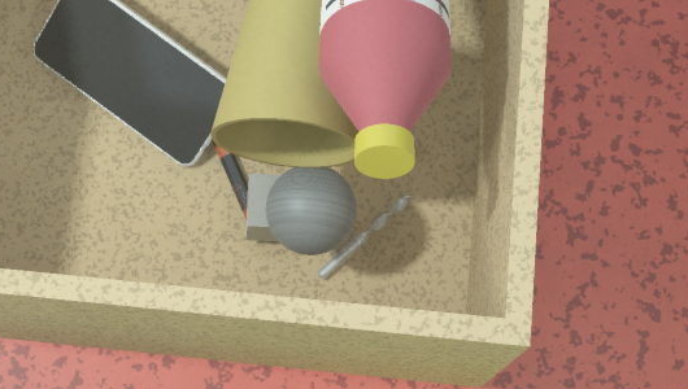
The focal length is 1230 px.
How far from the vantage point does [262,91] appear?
675 millimetres

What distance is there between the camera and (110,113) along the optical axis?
0.839m

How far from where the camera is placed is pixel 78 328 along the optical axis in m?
0.715

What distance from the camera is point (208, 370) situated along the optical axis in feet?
2.659

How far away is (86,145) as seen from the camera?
0.845m

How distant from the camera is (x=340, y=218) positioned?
0.741m

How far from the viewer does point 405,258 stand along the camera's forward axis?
0.826 m

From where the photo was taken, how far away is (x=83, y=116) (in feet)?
2.788

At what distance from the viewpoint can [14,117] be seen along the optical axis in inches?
33.44
